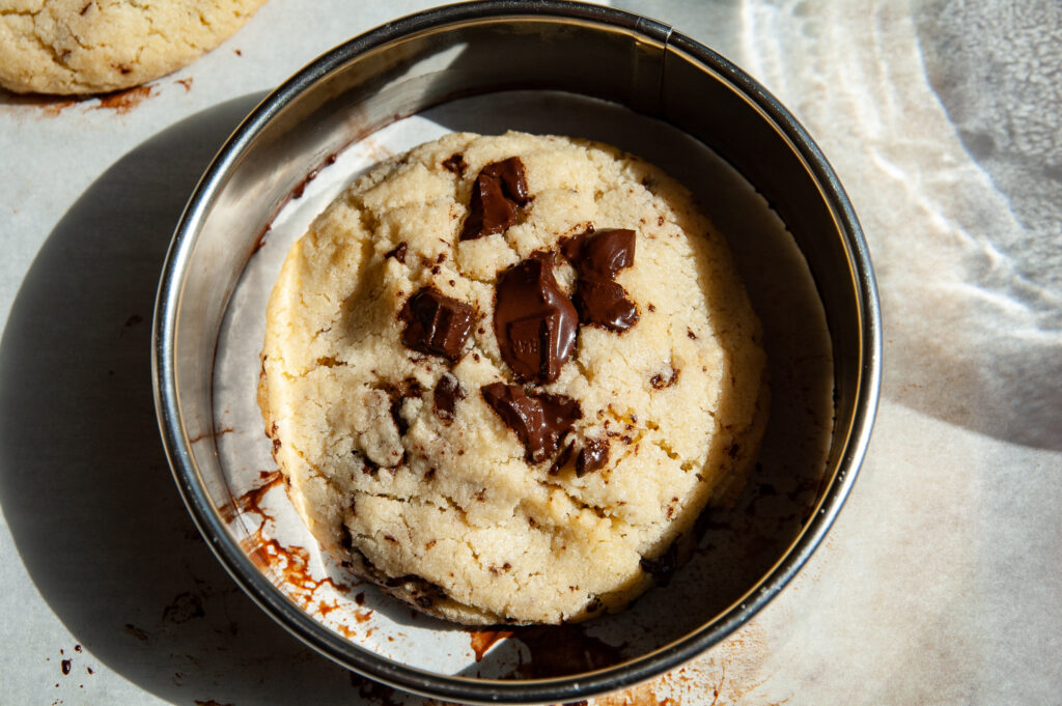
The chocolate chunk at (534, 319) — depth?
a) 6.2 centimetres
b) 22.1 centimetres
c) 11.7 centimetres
b)
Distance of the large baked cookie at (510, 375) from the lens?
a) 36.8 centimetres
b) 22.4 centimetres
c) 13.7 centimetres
b)
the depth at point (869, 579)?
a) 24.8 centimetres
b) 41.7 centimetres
a)
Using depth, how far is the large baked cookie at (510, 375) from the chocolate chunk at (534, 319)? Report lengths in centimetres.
1.1 centimetres
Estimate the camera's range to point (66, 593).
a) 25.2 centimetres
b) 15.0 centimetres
a)
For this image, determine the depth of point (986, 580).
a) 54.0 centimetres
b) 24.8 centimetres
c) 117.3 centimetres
b)
